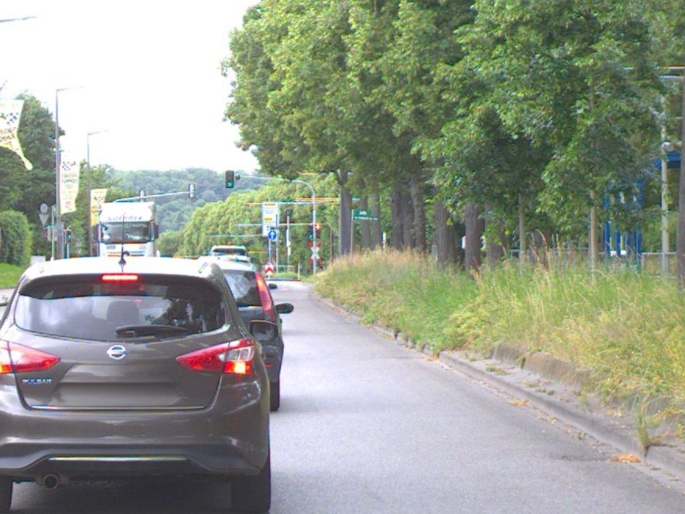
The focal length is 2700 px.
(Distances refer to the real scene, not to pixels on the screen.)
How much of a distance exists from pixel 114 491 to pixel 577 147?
3240 centimetres

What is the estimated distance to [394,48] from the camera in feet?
188

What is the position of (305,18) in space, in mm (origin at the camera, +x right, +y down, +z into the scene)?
(-1094, -6853, 78380)

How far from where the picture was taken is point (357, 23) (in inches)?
2466

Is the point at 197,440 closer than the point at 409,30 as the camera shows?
Yes

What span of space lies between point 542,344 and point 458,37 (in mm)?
21605

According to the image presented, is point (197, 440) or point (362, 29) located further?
point (362, 29)

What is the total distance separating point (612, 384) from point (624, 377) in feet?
5.36

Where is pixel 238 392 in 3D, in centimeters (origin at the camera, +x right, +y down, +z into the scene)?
(-58, 75, 1507)

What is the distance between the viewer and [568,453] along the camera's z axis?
2174 centimetres

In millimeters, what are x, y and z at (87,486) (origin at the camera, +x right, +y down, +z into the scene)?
(-1440, 1291, 15226)

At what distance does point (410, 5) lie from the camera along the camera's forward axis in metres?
56.4

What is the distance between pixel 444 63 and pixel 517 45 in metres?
6.43

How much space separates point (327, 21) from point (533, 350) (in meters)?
30.7

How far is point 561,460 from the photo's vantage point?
2079cm

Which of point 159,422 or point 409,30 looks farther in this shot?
point 409,30

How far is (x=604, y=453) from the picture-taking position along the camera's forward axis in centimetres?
2187

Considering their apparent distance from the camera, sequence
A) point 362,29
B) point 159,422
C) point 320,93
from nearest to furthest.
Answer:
1. point 159,422
2. point 362,29
3. point 320,93

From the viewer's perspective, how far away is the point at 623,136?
3974 cm

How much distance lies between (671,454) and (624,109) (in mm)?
18447

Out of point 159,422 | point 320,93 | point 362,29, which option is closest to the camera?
point 159,422

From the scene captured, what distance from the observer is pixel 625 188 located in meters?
38.9

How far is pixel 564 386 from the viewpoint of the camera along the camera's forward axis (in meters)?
29.8
